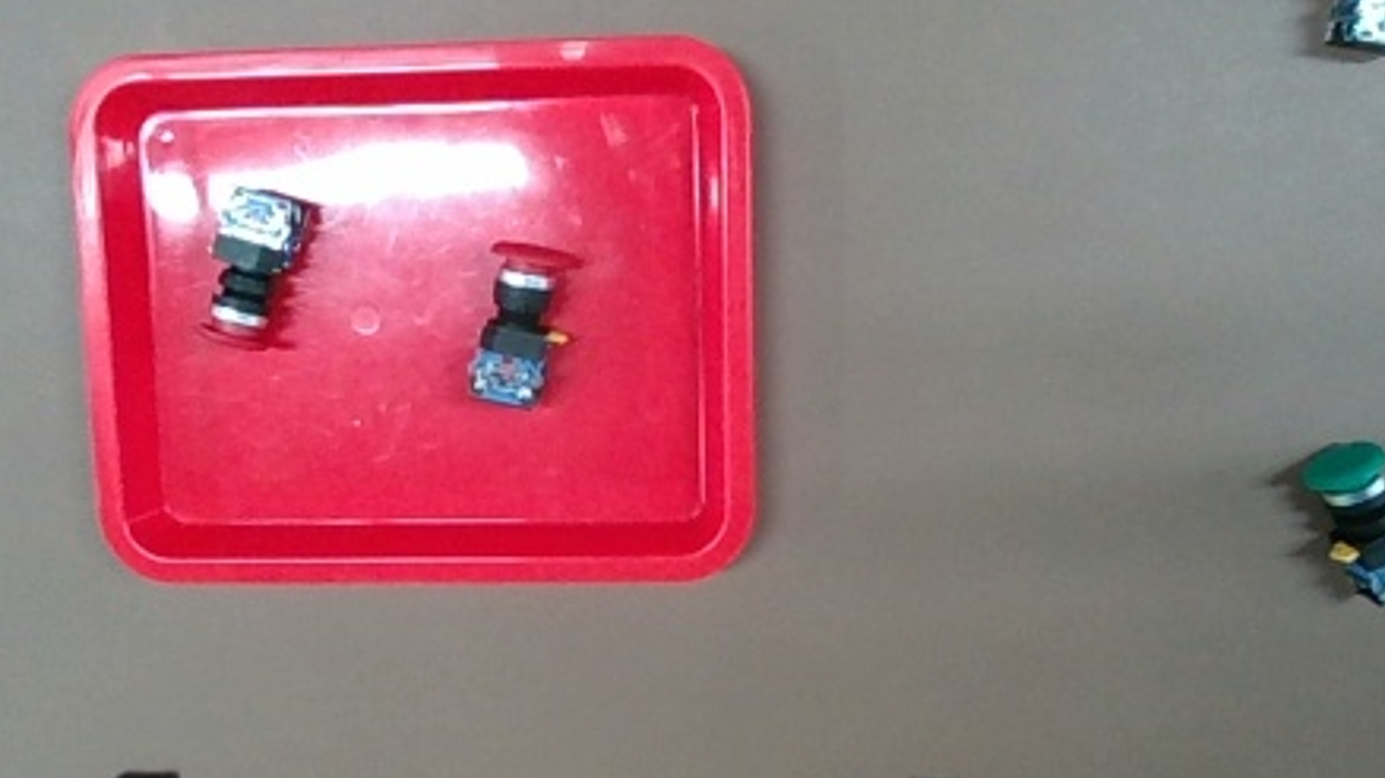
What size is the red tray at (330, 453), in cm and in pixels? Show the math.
True size ≈ 33.5 cm
Opposite edges: (84, 323), (751, 305)
Apparent size = √((751 - 84)² + (323 - 305)²) = 667 px
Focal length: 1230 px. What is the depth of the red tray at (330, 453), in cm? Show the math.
Depth = focal length · true size / apparent size = 1230 · 33.5 / 667 = 61.8 cm
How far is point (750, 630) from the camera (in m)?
0.644
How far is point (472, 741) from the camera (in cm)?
66.1
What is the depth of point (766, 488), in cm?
63.4
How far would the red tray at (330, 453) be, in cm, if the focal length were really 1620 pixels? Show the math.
Depth = focal length · true size / apparent size = 1620 · 33.5 / 667 = 81.4 cm
